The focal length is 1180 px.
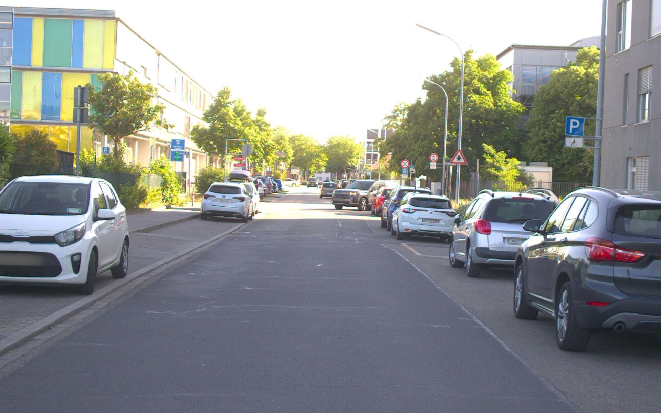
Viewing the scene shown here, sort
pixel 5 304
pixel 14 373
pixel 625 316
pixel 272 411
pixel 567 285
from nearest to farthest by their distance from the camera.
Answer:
pixel 272 411, pixel 14 373, pixel 625 316, pixel 567 285, pixel 5 304

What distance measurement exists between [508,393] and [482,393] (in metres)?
0.20

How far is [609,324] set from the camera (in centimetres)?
1067

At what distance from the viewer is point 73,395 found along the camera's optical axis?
8667 mm

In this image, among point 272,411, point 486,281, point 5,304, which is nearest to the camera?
point 272,411

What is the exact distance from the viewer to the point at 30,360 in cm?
1030

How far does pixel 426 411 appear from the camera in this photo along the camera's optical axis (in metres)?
8.19

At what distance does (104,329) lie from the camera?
1226 cm

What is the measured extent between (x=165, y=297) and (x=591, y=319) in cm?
634

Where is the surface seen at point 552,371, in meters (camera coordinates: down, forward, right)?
(1.47, 10.30, 1.96)

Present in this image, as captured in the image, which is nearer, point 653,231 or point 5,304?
point 653,231

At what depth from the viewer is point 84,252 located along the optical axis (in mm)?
14628

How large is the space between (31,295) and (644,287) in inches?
307

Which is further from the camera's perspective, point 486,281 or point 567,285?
point 486,281

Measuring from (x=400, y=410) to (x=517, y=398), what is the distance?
1183 millimetres

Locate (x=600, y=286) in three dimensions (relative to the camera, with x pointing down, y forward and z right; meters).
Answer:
(0.76, 10.83, 2.50)

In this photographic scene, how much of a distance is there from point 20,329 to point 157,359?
221 cm

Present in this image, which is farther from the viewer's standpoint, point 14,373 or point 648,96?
point 648,96

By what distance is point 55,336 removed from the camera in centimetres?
1177

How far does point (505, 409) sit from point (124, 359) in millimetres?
3596

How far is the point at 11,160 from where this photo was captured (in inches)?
961

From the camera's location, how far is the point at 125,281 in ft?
56.2

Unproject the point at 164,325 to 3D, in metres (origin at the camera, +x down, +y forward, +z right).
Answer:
(1.31, 12.65, -1.76)
